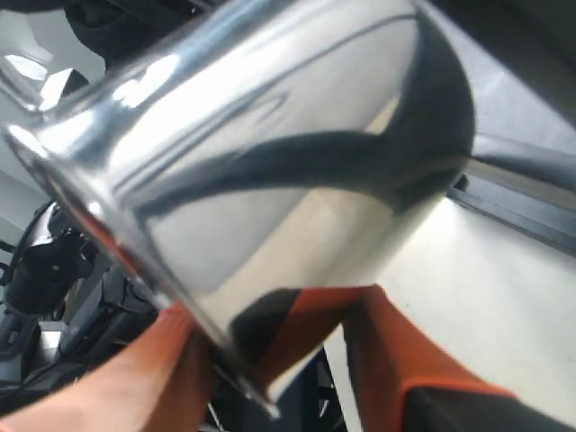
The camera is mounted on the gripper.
**From the tips of the fingers, how far is it to the mug seen at 270,153?**
5.7 centimetres.

